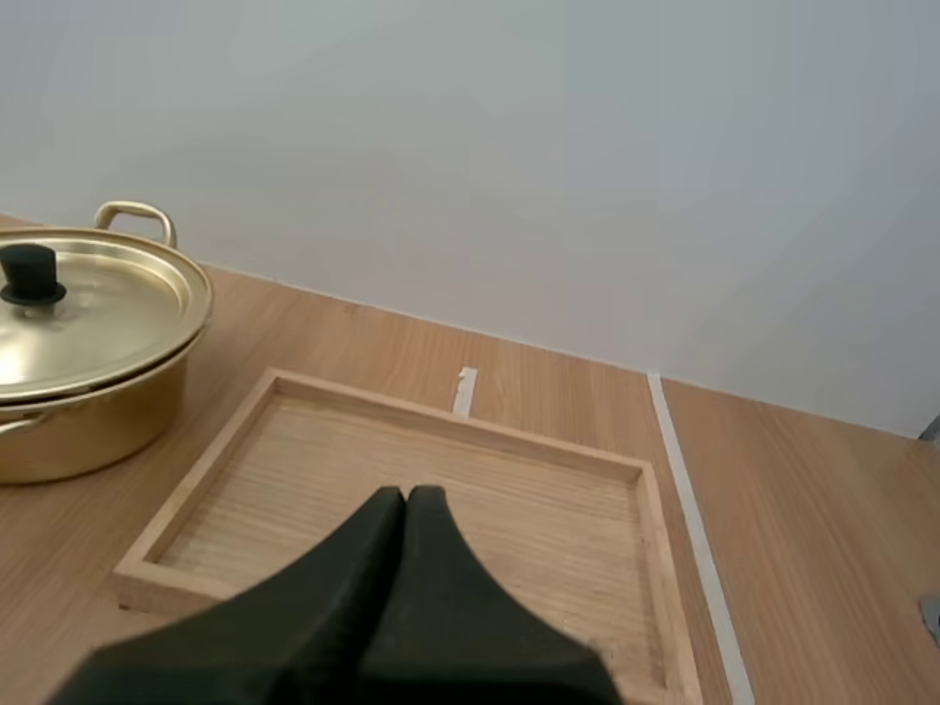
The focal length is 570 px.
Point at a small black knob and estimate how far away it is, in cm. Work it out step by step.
Location: (31, 270)
Edge pixels: (33, 244), (33, 304)
Apparent size = 304 - 244 = 60 px
Physical size ≈ 3.1 cm
Distance from the camera = focal length · physical size / apparent size = 570 · 3.1 / 60 = 29.4 cm
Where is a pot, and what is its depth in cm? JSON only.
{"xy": [106, 309], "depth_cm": 30.3}
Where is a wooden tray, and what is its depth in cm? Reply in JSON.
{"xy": [560, 517], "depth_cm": 33.9}
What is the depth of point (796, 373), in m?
0.501
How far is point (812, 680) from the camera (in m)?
0.294
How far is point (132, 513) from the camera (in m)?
0.290
